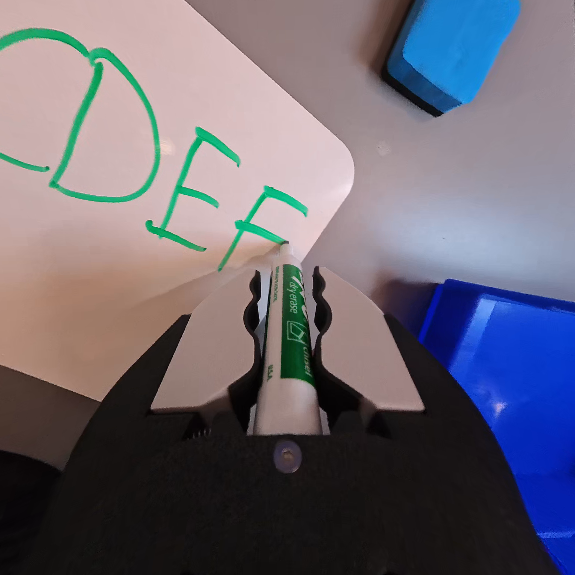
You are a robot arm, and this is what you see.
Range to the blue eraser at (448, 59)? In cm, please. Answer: ~12.5 cm
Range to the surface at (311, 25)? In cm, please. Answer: ~12.9 cm
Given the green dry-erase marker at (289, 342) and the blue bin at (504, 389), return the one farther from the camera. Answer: The blue bin
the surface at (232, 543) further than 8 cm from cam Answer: No
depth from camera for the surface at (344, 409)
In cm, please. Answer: ~6.9 cm
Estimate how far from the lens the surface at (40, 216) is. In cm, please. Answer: ~13.3 cm
